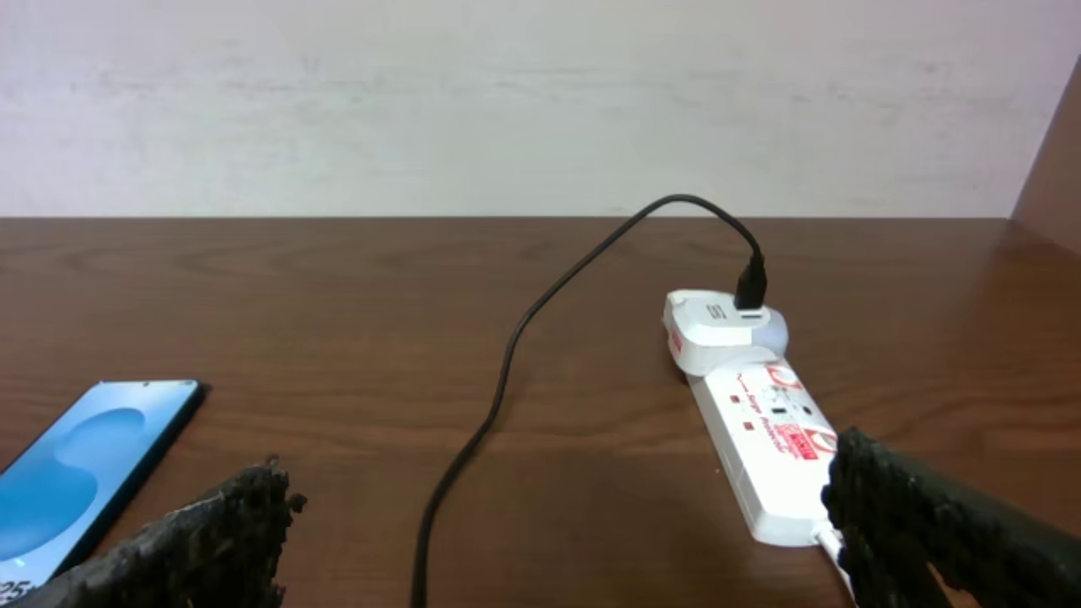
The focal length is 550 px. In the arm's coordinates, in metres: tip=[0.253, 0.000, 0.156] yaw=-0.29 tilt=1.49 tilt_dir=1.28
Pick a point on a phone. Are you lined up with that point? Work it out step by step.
Phone: at (73, 480)
Spot straight below the gripper: below the image
Gap right in the image ≈ -0.245 m
Gap up in the image ≈ 0.139 m
Image right, in the arm's axes = (cos(yaw), sin(yaw)) = (cos(-0.29), sin(-0.29)) = (0.958, -0.286)
Image up, in the arm's axes = (-sin(yaw), cos(yaw)) = (0.286, 0.958)
Move = gap right × image right + gap up × image up = -0.245 × (0.958, -0.286) + 0.139 × (0.286, 0.958) = (-0.195, 0.203) m
Goal = tip + move = (0.253, 0.000) + (-0.195, 0.203) = (0.058, 0.203) m
Length of the move = √((-0.195)² + 0.203²) = 0.281 m
Lined up (within 0.02 m)? 0.281 ≥ 0.02, so no
